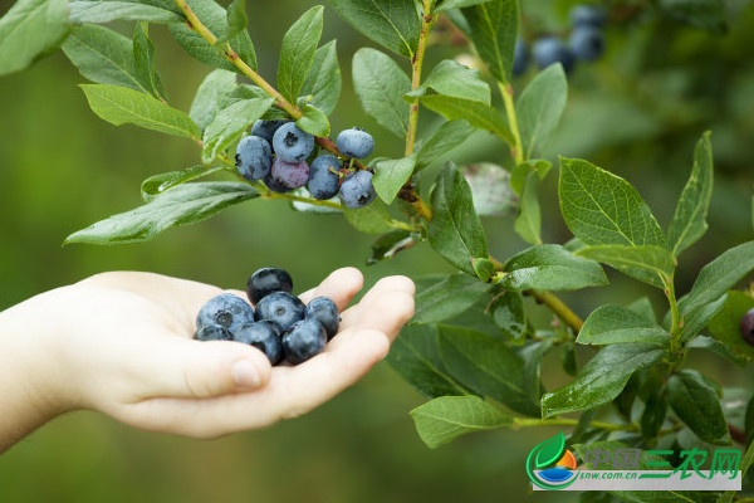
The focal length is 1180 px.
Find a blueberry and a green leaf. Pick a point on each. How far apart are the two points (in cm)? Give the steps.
Blueberry: pixel (225, 312), depth ≈ 37.8 cm
Green leaf: pixel (166, 214), depth ≈ 33.8 cm
Difference across the image ≈ 3.2 cm
Depth difference = 37.8 − 33.8 = 4.0 cm
Straight-line distance = √(difference across the image² + depth difference²) = √(3.2² + 4.0²) = 5.1 cm
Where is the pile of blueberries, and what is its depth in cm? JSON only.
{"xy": [270, 318], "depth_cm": 38.1}
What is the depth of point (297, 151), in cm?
33.0
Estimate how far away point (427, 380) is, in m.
0.401
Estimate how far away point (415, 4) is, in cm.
34.0
